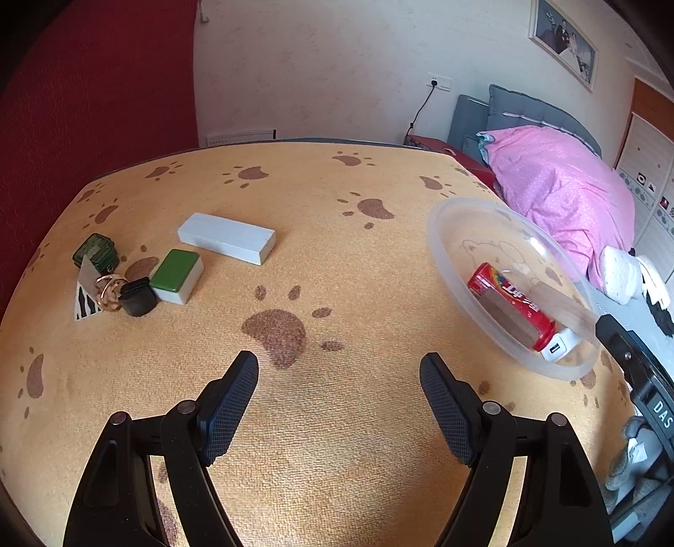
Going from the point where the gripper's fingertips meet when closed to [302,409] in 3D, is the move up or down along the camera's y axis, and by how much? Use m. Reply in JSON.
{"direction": "down", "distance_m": 0.036}

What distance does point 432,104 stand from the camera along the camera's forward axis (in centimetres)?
124.5

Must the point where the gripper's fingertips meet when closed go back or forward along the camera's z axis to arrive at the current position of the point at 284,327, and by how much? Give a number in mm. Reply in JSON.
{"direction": "forward", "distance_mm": 39}

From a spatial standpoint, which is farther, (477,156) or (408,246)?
(477,156)

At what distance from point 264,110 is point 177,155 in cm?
110.3

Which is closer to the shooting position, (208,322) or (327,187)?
(208,322)

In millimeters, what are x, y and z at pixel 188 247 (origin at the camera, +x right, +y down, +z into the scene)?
(-136, -35, 208)

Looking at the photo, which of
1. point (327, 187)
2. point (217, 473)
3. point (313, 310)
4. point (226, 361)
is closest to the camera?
point (217, 473)

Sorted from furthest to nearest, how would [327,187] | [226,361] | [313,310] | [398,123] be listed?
[398,123] > [327,187] > [313,310] > [226,361]

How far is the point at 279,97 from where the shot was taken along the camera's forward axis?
3.687 feet

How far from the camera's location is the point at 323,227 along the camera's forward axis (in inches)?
9.60

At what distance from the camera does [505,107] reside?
103.9 centimetres

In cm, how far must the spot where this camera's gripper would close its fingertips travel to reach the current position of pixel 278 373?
4.4

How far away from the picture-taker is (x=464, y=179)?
402 mm

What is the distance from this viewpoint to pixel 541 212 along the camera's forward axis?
86.2cm

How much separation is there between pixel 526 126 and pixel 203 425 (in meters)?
1.928

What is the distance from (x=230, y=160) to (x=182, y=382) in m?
0.328

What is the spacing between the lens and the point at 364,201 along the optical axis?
285mm

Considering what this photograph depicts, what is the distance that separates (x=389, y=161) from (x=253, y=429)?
410mm

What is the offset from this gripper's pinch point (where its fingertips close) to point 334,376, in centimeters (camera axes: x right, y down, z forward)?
(-0.2, 2.1, 2.2)

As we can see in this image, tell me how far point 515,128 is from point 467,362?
169.8 centimetres

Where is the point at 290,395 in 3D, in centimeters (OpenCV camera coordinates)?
(-2.8, 6.4, 14.1)

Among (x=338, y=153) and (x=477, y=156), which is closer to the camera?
(x=338, y=153)

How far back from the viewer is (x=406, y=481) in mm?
112

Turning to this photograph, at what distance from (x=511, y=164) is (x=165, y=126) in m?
1.605

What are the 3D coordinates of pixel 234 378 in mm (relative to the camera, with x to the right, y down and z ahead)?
(-39, 34, 87)

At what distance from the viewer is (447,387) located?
0.272 feet
